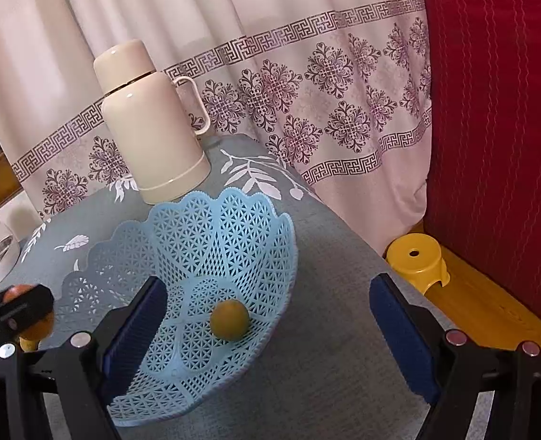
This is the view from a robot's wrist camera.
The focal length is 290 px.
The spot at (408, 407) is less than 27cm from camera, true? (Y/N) Y
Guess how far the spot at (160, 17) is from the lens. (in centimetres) 49.7
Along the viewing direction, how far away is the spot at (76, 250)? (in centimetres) 38.1
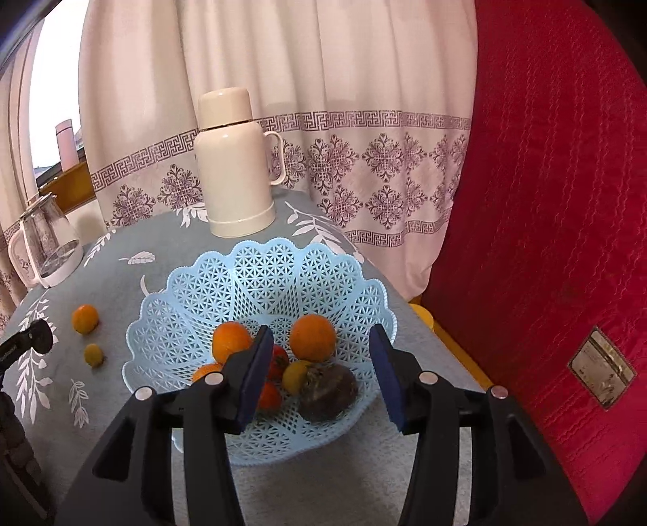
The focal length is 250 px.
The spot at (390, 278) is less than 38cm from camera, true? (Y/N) N
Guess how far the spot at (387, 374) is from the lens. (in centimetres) 8.8
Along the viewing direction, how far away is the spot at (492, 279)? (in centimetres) 78.4
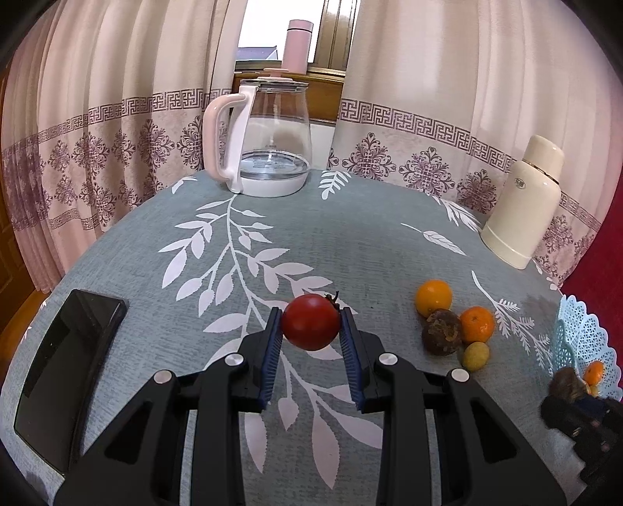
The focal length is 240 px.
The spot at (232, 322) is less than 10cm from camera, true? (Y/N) N
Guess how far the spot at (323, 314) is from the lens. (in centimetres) 11.0
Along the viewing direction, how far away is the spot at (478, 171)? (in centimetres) 50.2
